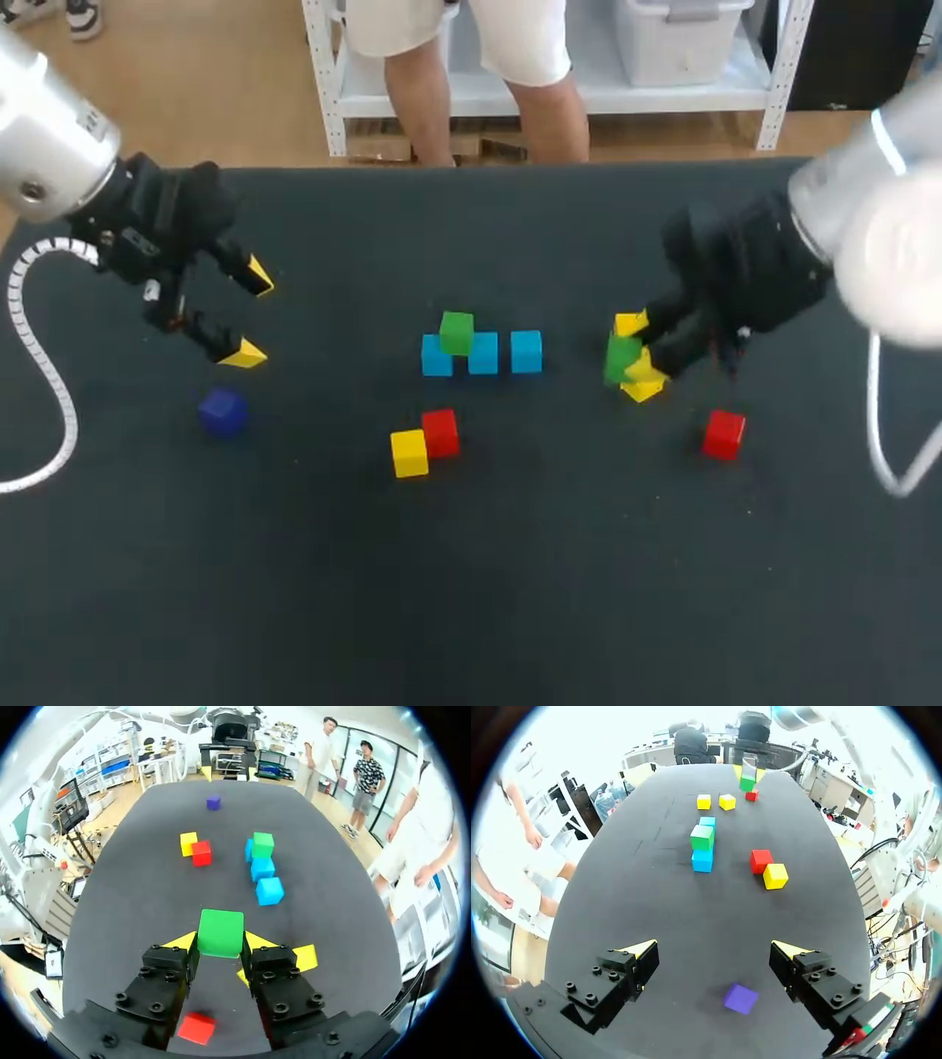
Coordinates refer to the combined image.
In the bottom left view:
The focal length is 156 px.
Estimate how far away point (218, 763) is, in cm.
272.5
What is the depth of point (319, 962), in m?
0.17
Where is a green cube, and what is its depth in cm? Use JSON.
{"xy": [221, 930], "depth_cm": 9.4}
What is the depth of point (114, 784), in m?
2.85
